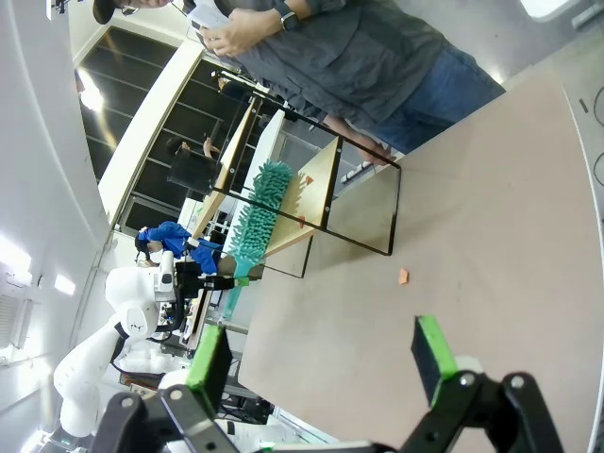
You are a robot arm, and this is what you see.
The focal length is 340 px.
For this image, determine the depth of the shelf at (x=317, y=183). Roughly 664 millimetres.
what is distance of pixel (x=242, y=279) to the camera Roughly 821 millimetres.
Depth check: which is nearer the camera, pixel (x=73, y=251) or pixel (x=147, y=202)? Pixel (x=73, y=251).
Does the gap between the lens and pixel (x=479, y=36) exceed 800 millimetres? Yep.
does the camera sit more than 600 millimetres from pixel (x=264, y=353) Yep.
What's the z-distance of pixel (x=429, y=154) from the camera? Roughly 625 millimetres.
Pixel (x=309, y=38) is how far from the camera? Roughly 650 millimetres.
